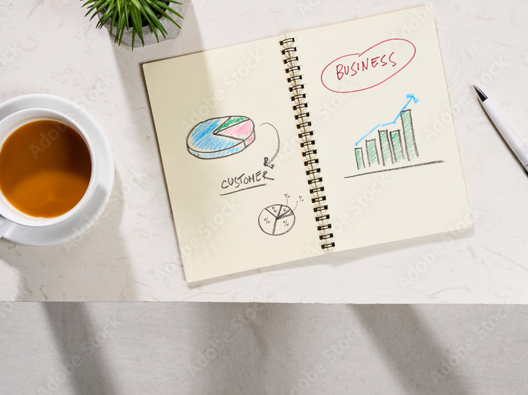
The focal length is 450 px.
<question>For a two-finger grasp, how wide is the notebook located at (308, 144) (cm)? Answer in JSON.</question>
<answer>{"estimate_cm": 27.6}</answer>
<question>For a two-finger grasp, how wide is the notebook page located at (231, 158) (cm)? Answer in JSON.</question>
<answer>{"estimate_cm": 12.7}</answer>
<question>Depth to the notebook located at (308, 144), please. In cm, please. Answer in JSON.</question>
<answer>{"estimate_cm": 42.5}</answer>
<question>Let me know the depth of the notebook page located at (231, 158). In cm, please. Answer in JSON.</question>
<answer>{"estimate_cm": 42.4}</answer>
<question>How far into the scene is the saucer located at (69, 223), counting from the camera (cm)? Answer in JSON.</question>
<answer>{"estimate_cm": 40.4}</answer>
